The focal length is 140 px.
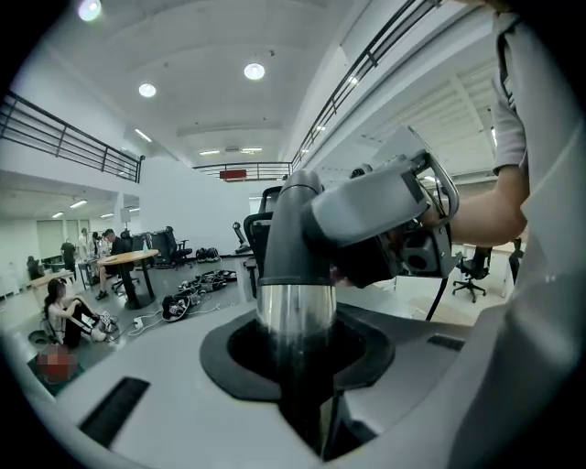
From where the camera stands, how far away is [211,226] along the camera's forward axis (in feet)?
12.956

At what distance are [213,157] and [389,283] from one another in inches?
398.90

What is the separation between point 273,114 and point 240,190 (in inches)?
158.92

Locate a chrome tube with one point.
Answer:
[296, 315]

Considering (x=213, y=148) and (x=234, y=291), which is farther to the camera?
(x=213, y=148)

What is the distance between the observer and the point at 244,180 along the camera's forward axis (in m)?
5.891

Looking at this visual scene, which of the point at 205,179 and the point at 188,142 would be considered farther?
the point at 188,142

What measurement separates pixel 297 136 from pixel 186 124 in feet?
16.786

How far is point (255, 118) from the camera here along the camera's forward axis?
16.956 ft

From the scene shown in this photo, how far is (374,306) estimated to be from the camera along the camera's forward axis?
1370mm

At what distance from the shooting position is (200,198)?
12.453 ft

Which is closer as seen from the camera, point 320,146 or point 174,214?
point 320,146

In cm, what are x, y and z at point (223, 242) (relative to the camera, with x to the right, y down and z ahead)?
(-216.5, 33.4, 408.0)

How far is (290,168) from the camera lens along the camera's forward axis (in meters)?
6.147

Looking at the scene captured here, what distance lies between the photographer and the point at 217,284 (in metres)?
2.071

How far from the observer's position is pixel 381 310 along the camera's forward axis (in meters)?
1.275

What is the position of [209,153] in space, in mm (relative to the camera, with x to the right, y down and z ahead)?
(-5222, -4902, 7208)

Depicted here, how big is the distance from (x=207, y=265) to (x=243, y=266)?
3.031m
